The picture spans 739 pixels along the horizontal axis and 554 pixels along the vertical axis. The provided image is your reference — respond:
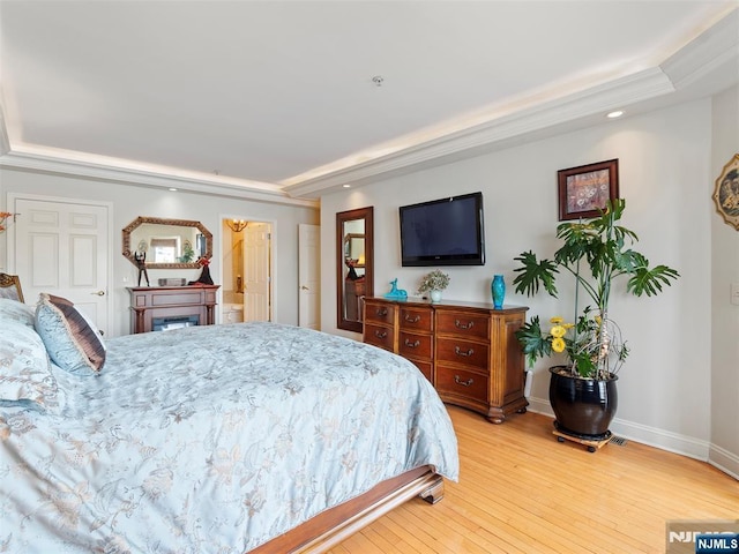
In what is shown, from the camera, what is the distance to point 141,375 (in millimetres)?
1699

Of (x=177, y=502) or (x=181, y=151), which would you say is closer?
(x=177, y=502)

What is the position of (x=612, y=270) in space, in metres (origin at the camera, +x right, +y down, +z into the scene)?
(1.71, -0.04, 2.69)

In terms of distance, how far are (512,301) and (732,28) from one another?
2.29 metres

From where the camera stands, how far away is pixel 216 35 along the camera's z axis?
216cm

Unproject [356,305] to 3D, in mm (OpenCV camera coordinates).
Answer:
(-183, 390, 5266)

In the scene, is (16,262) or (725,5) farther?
(16,262)

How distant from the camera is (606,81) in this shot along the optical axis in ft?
8.66

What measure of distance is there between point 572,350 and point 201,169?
4666mm

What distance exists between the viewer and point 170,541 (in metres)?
1.20

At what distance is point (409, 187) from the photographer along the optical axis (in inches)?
176

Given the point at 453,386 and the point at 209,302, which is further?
the point at 209,302

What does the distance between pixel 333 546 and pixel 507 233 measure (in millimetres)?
2888

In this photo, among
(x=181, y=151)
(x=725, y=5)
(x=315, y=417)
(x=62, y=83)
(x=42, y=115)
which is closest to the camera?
(x=315, y=417)

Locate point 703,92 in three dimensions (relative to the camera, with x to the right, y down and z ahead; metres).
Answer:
(2.13, -1.17, 2.43)

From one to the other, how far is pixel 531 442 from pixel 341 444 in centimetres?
179

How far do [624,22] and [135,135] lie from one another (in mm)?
3987

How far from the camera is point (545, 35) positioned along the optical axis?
7.17 feet

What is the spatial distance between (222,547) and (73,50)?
9.15 feet

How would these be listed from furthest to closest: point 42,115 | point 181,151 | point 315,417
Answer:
point 181,151 > point 42,115 > point 315,417

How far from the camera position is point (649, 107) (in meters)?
2.66

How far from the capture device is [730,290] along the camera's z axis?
2336 millimetres

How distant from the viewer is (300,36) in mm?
2174
